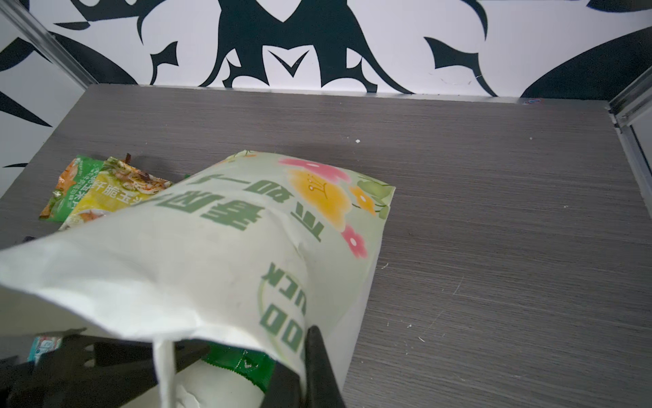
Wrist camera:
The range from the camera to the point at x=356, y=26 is 15.4 in.
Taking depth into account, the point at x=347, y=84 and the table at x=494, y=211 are 13.7 in apart.
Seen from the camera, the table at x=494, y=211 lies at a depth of 12.9 in.
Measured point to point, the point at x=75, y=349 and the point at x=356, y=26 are 19.6 in apart.
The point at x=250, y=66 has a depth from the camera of 19.7 in.
